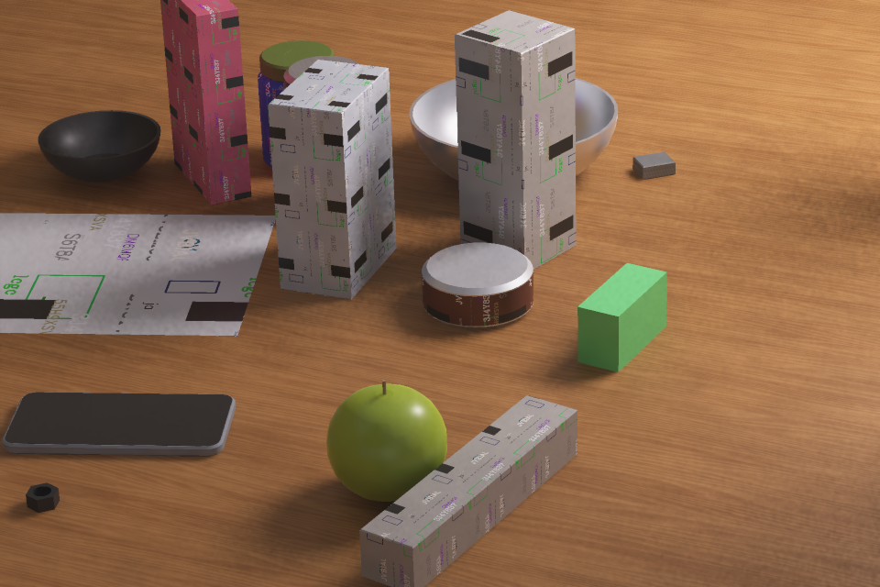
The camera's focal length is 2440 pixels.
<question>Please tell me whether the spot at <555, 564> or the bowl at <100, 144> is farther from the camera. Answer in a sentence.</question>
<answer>I think the bowl at <100, 144>.</answer>
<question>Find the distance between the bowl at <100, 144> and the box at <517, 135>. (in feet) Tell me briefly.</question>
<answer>Roughly 1.5 ft in a straight line.</answer>
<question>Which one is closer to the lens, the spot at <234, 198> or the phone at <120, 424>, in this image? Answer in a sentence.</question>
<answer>It's the phone at <120, 424>.</answer>
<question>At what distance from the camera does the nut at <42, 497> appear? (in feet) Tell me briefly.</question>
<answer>Roughly 5.3 ft from the viewpoint.</answer>
